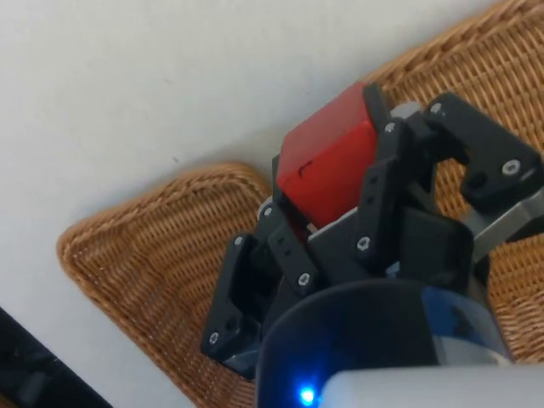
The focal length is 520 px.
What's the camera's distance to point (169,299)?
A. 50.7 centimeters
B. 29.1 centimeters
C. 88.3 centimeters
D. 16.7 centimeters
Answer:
A.
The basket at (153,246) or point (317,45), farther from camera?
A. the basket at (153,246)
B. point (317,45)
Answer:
A.
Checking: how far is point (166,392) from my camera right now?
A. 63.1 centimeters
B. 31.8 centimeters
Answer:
A.
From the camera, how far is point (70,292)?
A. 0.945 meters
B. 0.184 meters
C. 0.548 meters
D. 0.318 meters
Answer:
C.
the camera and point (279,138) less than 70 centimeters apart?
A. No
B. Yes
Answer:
B.
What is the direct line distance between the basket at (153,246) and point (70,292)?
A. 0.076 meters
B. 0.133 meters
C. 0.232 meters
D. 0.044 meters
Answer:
B.
